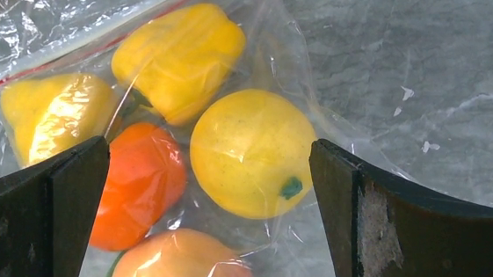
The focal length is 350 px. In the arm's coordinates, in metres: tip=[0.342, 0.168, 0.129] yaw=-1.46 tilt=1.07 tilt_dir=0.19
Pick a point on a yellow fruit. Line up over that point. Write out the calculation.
Yellow fruit: at (251, 141)
Going straight down, the gripper lands at: (227, 147)
Error right in the image: about 0.013 m
Error up in the image: about 0.004 m
Image right, in the arm's axes = (cos(yaw), sin(yaw)) = (cos(-1.46), sin(-1.46)) = (0.111, -0.994)
Image up, in the arm's axes = (-sin(yaw), cos(yaw)) = (0.994, 0.111)
Move = error right * image right + error up * image up = 0.013 * (0.111, -0.994) + 0.004 * (0.994, 0.111) = (0.005, -0.012) m
Goal = tip + move = (0.342, 0.168) + (0.005, -0.012) = (0.347, 0.156) m
Distance to move = sqrt(0.005^2 + (-0.012)^2) = 0.013 m
Lined up to begin with (within 0.02 m)? 0.013 < 0.02, so yes
